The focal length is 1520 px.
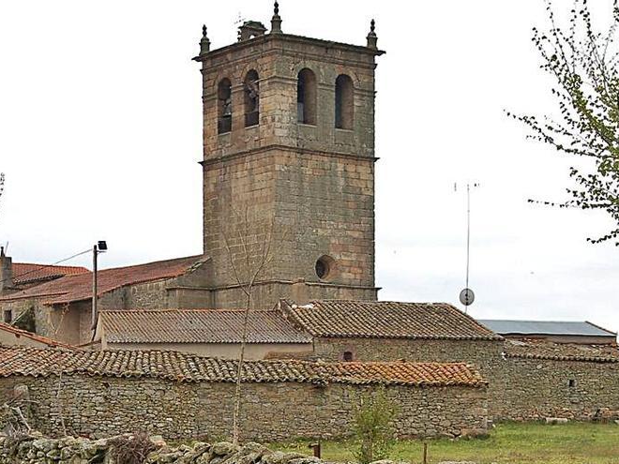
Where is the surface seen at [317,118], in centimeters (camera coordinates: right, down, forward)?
(27, -380, 5085)

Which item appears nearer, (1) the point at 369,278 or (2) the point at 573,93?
(2) the point at 573,93

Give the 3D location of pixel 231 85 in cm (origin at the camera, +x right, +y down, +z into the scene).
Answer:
(-266, -496, 5144)

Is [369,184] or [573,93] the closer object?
[573,93]

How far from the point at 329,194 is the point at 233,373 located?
1985 centimetres

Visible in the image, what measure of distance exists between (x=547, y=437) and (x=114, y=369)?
34.5 feet

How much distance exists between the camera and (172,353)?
113 feet

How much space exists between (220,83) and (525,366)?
51.3 feet

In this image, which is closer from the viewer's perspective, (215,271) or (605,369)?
(605,369)

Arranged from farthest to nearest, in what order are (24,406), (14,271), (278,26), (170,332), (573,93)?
(14,271)
(278,26)
(170,332)
(24,406)
(573,93)

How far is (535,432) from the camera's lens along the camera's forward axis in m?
37.5

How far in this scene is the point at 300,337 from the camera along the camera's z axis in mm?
41969

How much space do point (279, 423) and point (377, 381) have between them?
2555mm

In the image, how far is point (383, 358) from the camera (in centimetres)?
4237

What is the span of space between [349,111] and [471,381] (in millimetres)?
19483

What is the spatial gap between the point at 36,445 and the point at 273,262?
34.1 metres

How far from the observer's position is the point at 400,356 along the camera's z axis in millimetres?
42662

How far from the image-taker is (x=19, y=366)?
3163 centimetres

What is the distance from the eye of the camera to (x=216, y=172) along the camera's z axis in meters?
52.4

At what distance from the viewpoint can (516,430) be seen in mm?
38070

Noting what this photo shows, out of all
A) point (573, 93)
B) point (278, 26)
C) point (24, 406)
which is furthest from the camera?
point (278, 26)

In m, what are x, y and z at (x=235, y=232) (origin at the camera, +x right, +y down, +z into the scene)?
(-2.49, 0.00, 51.38)

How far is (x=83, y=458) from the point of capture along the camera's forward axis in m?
14.9
